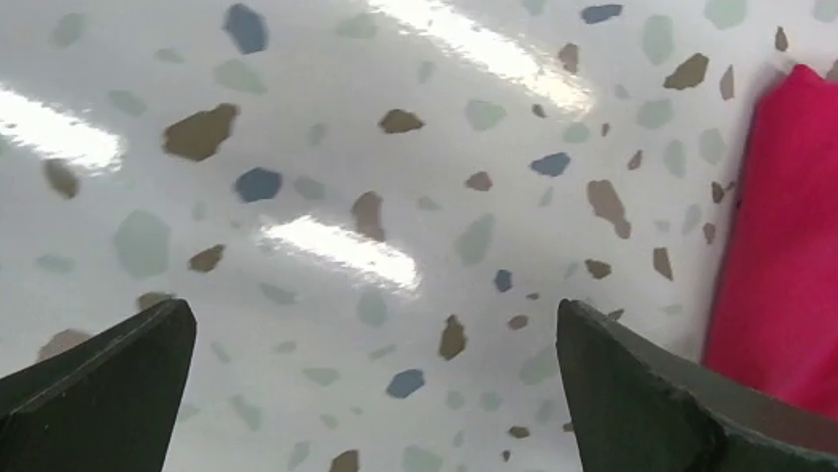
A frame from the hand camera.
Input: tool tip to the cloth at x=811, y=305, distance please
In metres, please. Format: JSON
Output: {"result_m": 0.209}
